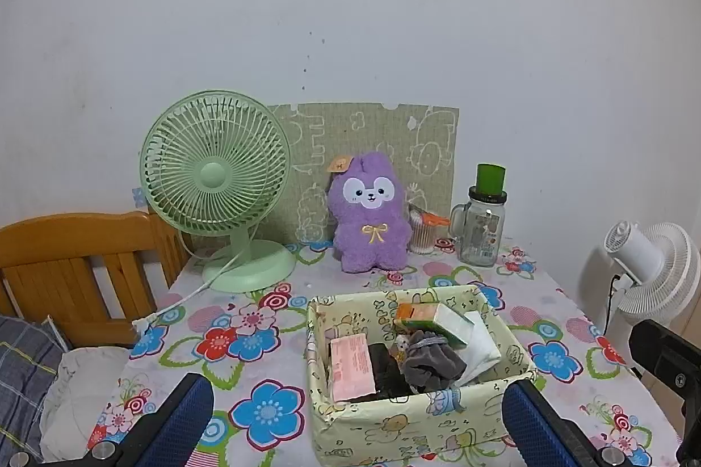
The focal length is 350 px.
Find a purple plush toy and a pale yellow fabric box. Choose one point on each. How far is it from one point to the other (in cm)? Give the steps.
Purple plush toy: pixel (365, 196), depth ≈ 60.0 cm
Pale yellow fabric box: pixel (352, 434), depth ≈ 25.6 cm
Gap in the image plane ≈ 26.6 cm
Depth gap = 60.0 − 25.6 = 34.4 cm
Straight-line distance = √(gap in the image plane² + depth gap²) = √(26.6² + 34.4²) = 43.5 cm
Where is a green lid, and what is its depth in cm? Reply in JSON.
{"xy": [491, 176], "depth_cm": 56.3}
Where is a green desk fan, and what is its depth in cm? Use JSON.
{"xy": [214, 158], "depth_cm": 41.1}
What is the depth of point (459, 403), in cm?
25.6
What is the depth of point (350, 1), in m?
0.49
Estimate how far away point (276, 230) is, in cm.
71.7
